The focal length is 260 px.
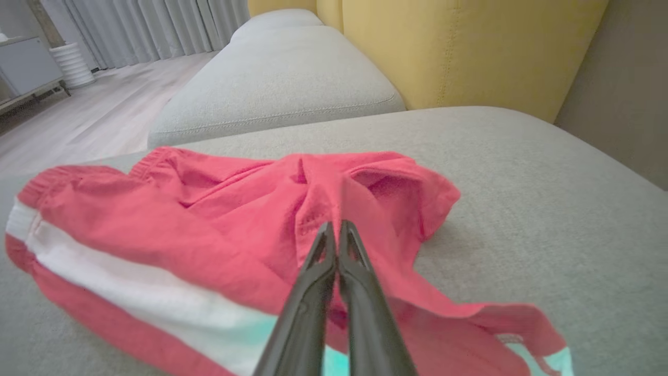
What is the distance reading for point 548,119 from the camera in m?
0.533

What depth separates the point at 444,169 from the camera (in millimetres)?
246

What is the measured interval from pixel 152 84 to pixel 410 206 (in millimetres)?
2715

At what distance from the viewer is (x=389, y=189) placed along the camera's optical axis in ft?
0.539

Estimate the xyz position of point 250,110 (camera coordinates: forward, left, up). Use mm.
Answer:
(508, 168, 196)

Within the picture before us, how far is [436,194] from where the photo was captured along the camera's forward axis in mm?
162

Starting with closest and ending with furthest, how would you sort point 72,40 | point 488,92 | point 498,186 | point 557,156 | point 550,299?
point 550,299 < point 498,186 < point 557,156 < point 488,92 < point 72,40

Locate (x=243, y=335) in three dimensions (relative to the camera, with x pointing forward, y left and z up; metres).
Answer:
(0.113, 0.040, -0.056)

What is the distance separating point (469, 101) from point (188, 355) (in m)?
0.563

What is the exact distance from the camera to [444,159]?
0.851ft

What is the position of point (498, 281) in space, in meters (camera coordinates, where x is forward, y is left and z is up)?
(0.158, -0.102, -0.045)

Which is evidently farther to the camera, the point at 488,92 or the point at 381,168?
the point at 488,92

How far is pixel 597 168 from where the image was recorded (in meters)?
0.246

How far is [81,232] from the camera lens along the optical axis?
12.7 centimetres

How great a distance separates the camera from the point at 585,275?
158mm

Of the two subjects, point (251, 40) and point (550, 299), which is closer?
point (550, 299)

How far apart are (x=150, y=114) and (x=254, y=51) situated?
119.1cm

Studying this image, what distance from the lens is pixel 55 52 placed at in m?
2.112

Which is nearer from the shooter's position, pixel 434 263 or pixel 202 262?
pixel 202 262

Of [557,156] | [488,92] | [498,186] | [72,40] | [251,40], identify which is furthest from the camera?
[72,40]

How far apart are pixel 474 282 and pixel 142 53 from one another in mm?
4077

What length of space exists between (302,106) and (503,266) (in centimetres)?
45.3

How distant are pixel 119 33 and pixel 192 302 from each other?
4.082 m
